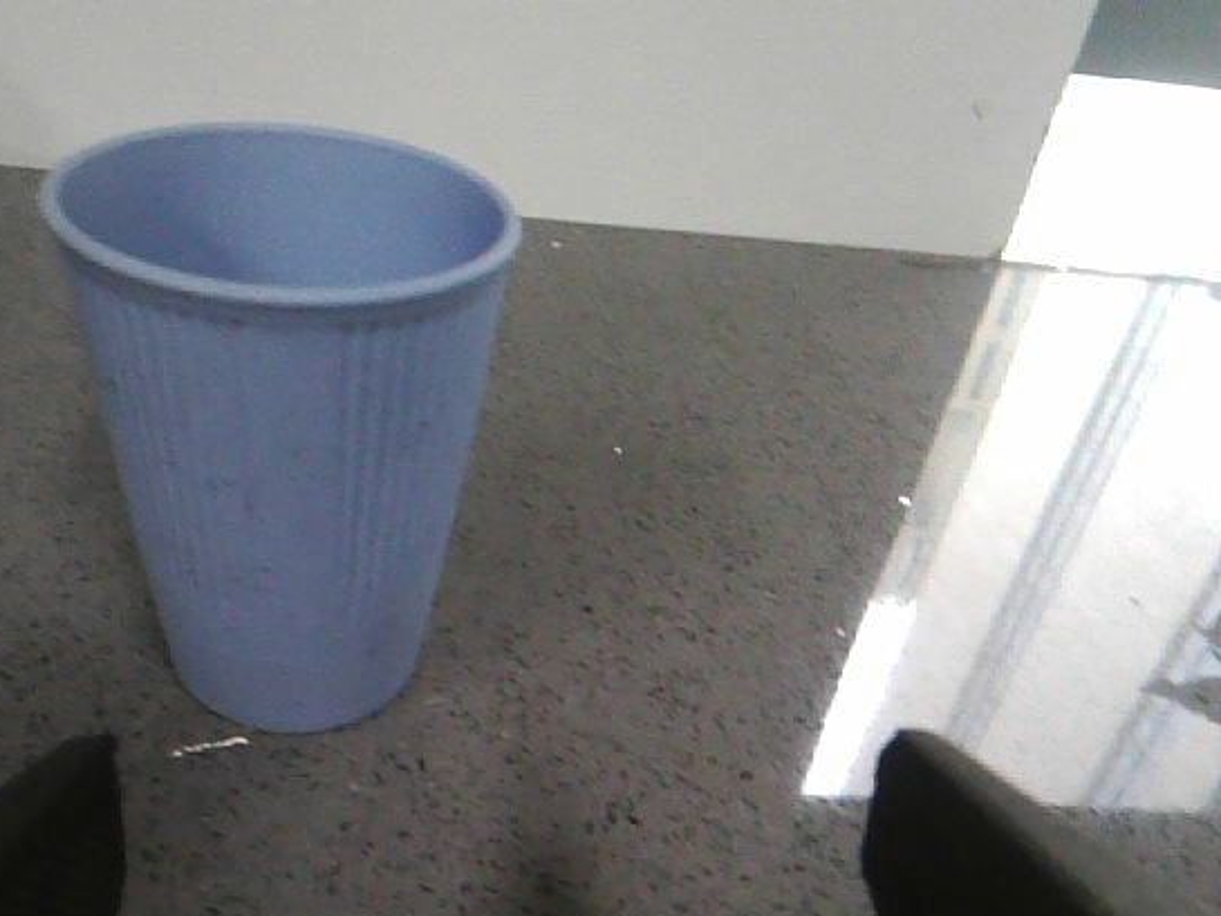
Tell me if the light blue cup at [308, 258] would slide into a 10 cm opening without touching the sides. Yes
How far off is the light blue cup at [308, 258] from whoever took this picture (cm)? 23.6 cm
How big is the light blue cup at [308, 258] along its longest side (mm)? 120 mm
